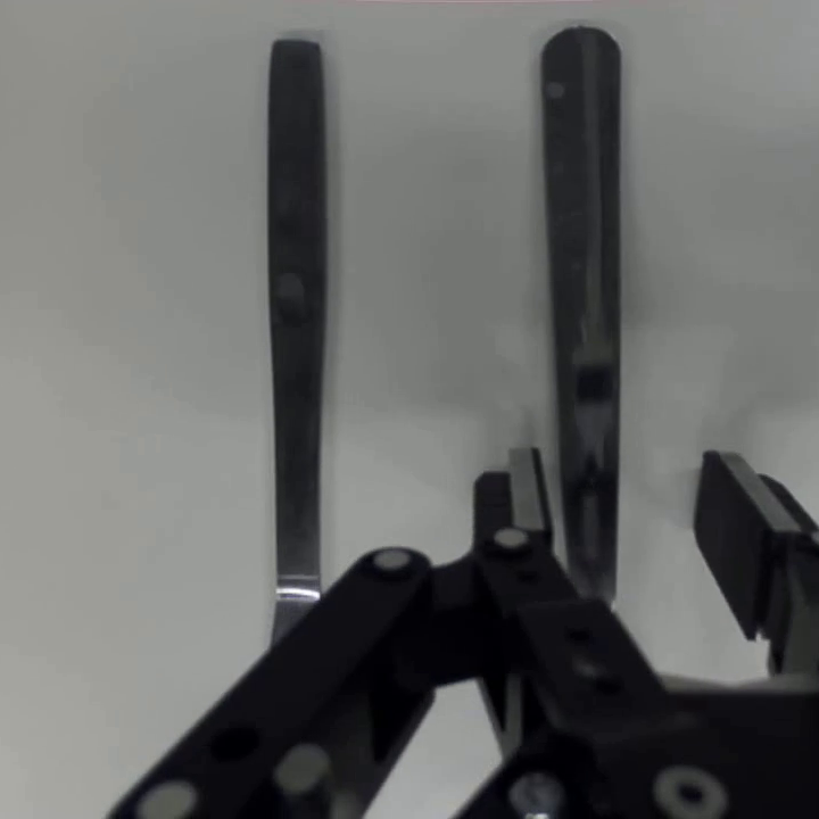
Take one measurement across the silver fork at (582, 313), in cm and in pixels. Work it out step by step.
Actual size: about 1.4 cm
Edges: (551, 313), (620, 313)
Size in pixels = 620 - 551 = 69 px
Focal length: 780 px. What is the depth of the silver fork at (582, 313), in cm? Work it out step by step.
Distance = focal length * actual size / size in pixels = 780 * 1.4 / 69 = 15.8 cm
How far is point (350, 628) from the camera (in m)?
0.10
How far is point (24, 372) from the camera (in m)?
0.16
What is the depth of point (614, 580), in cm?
16.7
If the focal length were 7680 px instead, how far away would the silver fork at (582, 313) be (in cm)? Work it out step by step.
Distance = focal length * actual size / size in pixels = 7680 * 1.4 / 69 = 155.8 cm
